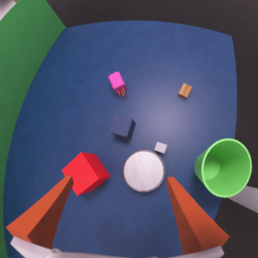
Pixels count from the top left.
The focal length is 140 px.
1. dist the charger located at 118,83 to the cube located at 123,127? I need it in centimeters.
10.7 cm
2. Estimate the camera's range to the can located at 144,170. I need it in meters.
0.268 m
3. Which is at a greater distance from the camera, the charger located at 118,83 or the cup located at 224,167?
the charger
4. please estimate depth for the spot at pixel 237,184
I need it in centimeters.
17.0 cm
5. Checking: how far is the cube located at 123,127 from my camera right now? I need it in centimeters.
29.4 cm
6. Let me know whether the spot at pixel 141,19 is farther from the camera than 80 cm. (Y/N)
Y
